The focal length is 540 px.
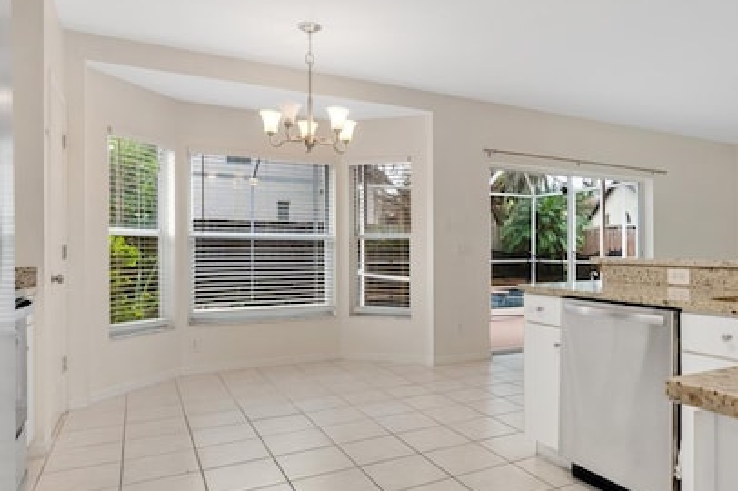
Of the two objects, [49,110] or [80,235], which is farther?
[80,235]

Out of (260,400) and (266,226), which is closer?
(260,400)

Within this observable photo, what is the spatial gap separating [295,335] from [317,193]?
1.37 meters

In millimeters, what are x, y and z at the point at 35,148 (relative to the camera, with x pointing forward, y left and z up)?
(3195, 1737, 518)

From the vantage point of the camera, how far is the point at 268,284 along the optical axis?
207 inches

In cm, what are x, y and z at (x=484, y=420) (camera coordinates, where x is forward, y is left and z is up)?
(337, -74, -111)

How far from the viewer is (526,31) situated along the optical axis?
3636mm

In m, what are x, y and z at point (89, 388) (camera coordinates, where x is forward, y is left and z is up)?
(4.12, 1.90, -0.99)

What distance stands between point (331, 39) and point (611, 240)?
4.43m

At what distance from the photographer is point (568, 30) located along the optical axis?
3574 mm

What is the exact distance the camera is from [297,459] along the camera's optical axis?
2890 millimetres

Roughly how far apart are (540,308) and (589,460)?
78 centimetres

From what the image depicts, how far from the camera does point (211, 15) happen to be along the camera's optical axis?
11.9 feet

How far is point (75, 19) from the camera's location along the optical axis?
150 inches

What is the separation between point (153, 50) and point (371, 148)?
6.51ft

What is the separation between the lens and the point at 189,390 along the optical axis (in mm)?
4403

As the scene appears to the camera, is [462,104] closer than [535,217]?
Yes

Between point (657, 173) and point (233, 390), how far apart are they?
5.45 metres

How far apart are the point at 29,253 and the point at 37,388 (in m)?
0.71

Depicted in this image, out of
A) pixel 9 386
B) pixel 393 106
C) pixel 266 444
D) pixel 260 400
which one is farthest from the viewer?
pixel 393 106

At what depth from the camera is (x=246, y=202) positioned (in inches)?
204

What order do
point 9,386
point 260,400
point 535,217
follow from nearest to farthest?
point 9,386 < point 260,400 < point 535,217

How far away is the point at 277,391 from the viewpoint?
4.23m
